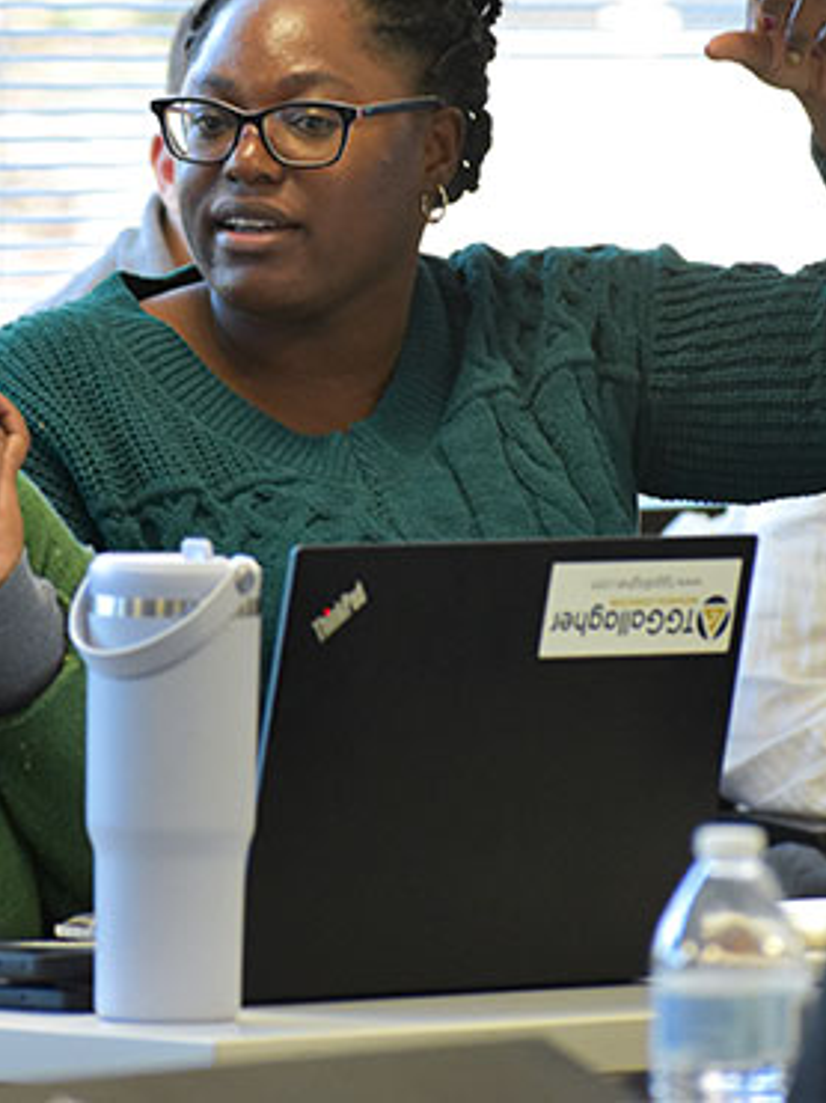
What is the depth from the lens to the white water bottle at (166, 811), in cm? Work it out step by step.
Opposite edges: (163, 552), (163, 1025)
Real size across the line of sight ~ 24.3 cm
Size in pixels = 1025 - 552 = 473 px
Focal length ~ 9560 px
Distance = focal length * real size / size in pixels = 9560 * 24.3 / 473 = 491.1 cm
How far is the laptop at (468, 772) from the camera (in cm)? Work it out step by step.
Opposite edges: (259, 775), (722, 775)
Real size across the line of sight ~ 24.2 cm
Size in pixels = 722 - 259 = 463 px
Distance = focal length * real size / size in pixels = 9560 * 24.2 / 463 = 499.7 cm
